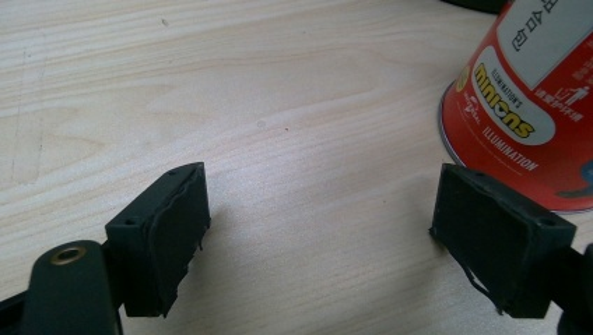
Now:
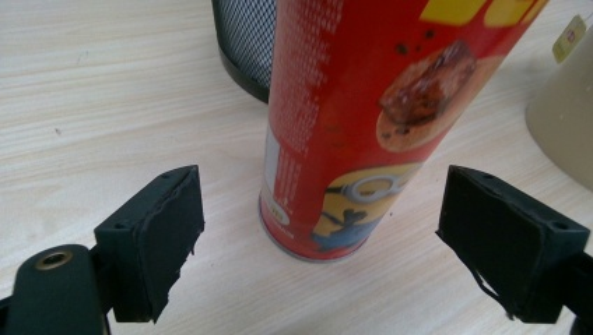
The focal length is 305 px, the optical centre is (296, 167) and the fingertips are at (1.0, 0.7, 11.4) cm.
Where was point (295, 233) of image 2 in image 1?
[549, 161]
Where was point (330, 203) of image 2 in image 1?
out of view
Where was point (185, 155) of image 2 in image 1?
[325, 55]
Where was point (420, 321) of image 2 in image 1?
out of view
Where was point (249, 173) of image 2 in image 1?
[418, 82]
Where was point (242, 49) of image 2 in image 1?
out of view
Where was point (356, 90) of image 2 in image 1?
out of view
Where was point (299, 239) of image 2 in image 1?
[549, 172]
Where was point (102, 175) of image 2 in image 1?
[222, 75]
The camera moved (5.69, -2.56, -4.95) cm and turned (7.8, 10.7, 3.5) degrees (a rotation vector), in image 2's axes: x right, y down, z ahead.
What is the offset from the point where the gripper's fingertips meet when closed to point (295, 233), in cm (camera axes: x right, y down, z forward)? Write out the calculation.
Match in image 1: (549, 161)
Lens distortion: small
With the camera's turn undone = (549, 161) rotated by (-7.8, -10.7, -3.5) degrees = (466, 189)
Disparity in x = 466 − 295 = 171 px
Pixels from centre = 466 − 296 = 170 px
Depth = (focal length × move right − pixels from centre × move ahead) / disparity = (305 × 5.69 − 170 × (-4.95)) / 171 = (1735.45 − (-841.5)) / 171 = 2576.95 / 171 = 15.1 cm
Right of the camera = (x − centre x) × depth / focal length = (295 − 296) × 15.1 / 305 = 0.0 cm
Down from the camera = (y − centre y) × depth / focal length = (233 − 167) × 15.1 / 305 = 3.3 cm
From the fingertips = (right, down, depth) − fingertips = (0.0, 3.3, 15.1) − (1.0, 0.7, 11.4) = (-1.0, 2.6, 3.7) cm
Between the fingers? no
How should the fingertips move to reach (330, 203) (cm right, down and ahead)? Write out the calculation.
Match in image 1: out of view, so can't triangulate
Depth by eye ≈ 12.0 cm
Right of the camera = (x − centre x) × depth / focal length = (330 − 296) × 12.0 / 305 = 1.3 cm
Down from the camera = (y − centre y) × depth / focal length = (203 − 167) × 12.0 / 305 = 1.4 cm
From the fingertips = (right, down, depth) − fingertips = (1.3, 1.4, 12.0) − (1.0, 0.7, 11.4) = (0.3, 0.7, 0.6) cm
Between the fingers? yes
